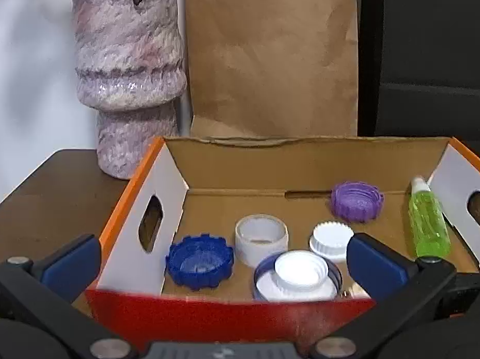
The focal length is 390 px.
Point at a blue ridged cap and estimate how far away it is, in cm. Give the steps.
Position in the image: (199, 261)
Endpoints: (166, 266), (233, 257)
Size in pixels = sqrt((233 - 166)**2 + (266 - 257)**2) = 68 px
Physical size ~ 5.3 cm
Distance from the camera = focal length * physical size / size in pixels = 390 * 5.3 / 68 = 30.4 cm
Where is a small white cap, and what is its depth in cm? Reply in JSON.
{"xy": [331, 235], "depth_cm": 32.2}
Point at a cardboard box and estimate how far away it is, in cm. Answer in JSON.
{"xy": [205, 184], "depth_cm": 42.2}
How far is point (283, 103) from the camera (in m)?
0.442
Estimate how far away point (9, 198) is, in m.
0.420
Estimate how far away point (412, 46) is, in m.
0.366
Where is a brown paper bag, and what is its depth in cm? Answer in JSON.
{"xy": [271, 21], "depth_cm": 42.2}
